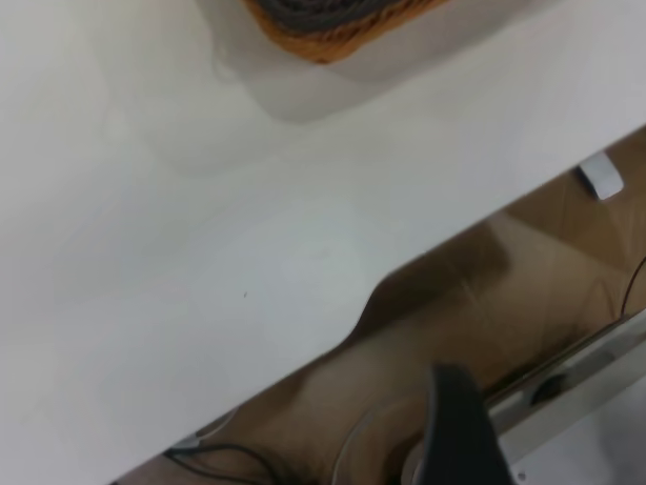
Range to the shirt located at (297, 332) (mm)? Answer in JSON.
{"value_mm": null}
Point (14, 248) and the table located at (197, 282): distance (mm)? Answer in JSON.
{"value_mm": 129}
